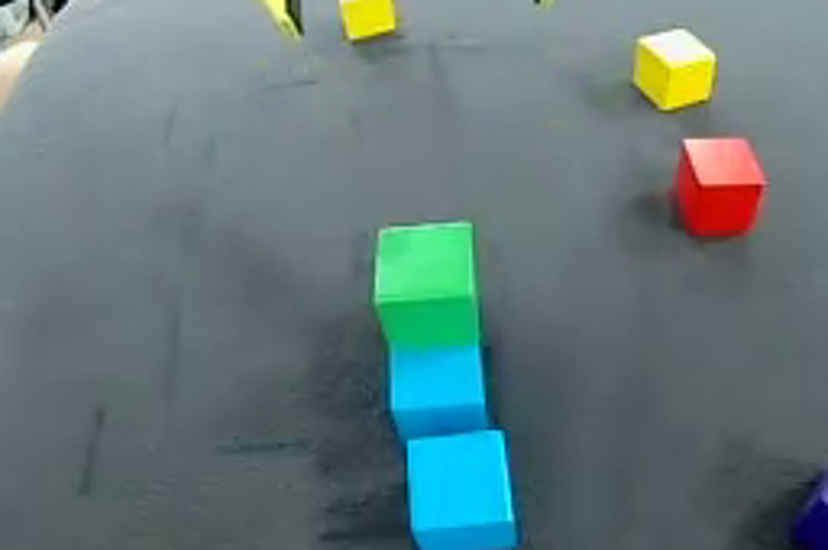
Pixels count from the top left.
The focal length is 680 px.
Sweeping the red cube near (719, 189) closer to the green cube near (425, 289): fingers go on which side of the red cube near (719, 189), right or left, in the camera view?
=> right
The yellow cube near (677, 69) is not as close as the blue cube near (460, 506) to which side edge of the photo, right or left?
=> left
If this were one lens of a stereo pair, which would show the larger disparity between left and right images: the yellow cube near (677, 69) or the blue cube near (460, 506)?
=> the blue cube
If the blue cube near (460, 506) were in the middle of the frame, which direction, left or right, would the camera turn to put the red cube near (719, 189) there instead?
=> right
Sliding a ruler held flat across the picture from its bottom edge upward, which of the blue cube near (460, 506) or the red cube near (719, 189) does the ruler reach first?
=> the blue cube
